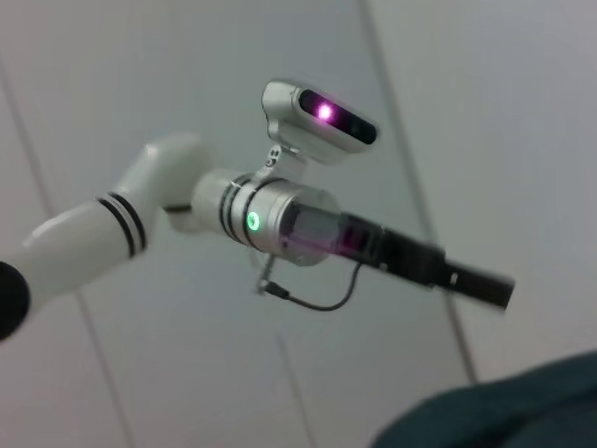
the depth at the surface at <319, 358>?
=> 1.65 m
The surface at <508, 430> and the point at <543, 443>: distance?
=> 0.02 m
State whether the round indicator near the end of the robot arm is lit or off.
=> It is lit
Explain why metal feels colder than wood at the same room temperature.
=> Metal conducts heat away from your skin faster than wood does.
Which object has the greater depth, the surface at <532, 342> or the point at <543, 443>?
=> The surface at <532, 342>
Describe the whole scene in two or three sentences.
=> A white robot arm with dark bands extends from the left in front of pale panels with visible seams. A white sensor unit with a dark front is mounted near its end, along with a long black attachment and a short cable. Something dark and blurry, with a teal tint, fills the lower right corner.
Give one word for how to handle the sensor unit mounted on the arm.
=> Gently
